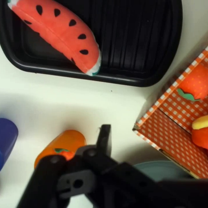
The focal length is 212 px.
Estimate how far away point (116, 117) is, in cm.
37.4
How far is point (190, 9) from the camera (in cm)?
31.1
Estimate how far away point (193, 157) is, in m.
0.322
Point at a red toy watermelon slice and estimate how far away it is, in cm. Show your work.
Location: (64, 37)
Endpoints: (47, 42), (72, 12)
Size in pixels = √((72 - 47)² + (42 - 12)²) = 39 px
Physical size ≈ 5.3 cm
Depth = focal length · physical size / size in pixels = 212 · 5.3 / 39 = 28.8 cm
